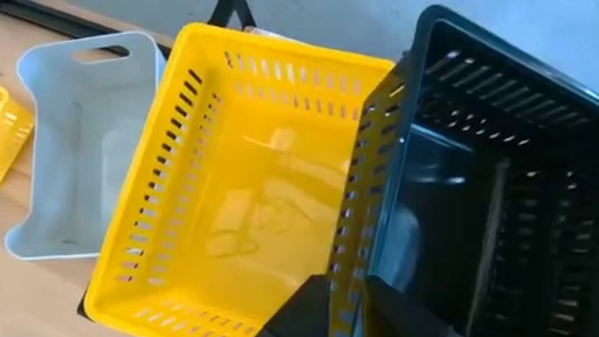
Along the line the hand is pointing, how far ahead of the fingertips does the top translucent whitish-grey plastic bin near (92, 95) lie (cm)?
about 36.9 cm
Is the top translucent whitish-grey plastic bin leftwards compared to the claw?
yes
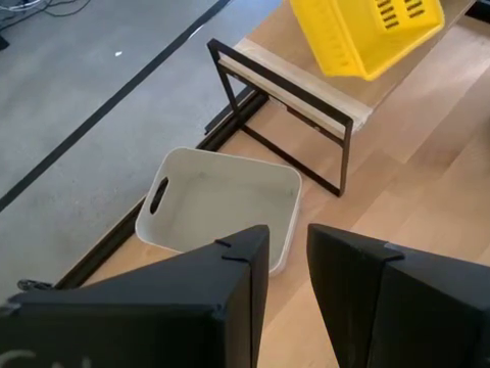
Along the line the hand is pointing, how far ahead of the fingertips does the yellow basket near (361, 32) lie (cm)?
about 30.2 cm
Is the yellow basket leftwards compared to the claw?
no
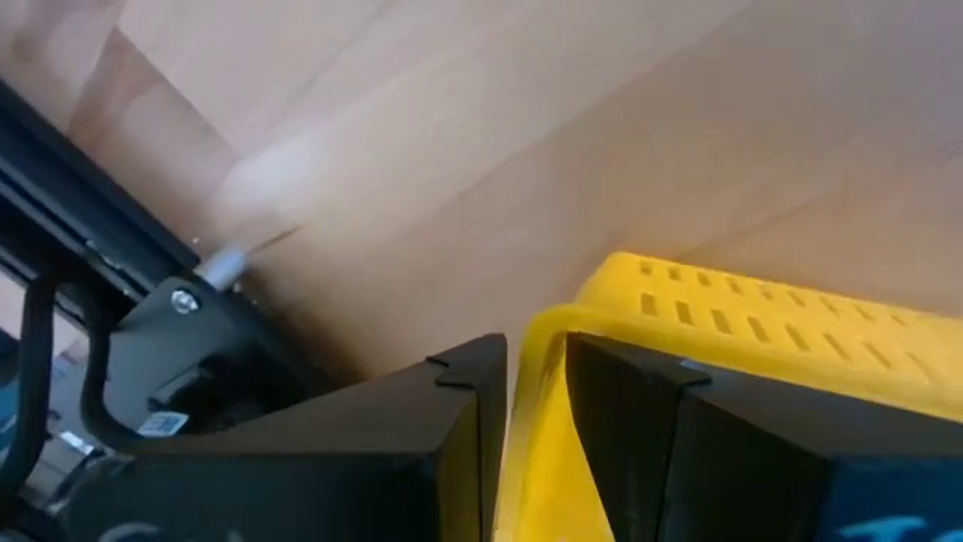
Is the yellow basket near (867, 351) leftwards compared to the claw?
no
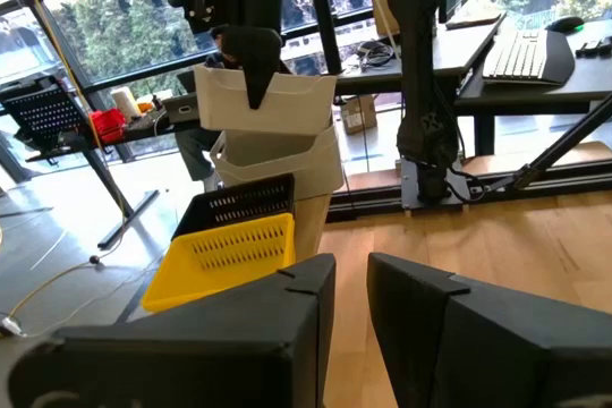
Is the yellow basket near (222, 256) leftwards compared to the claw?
yes
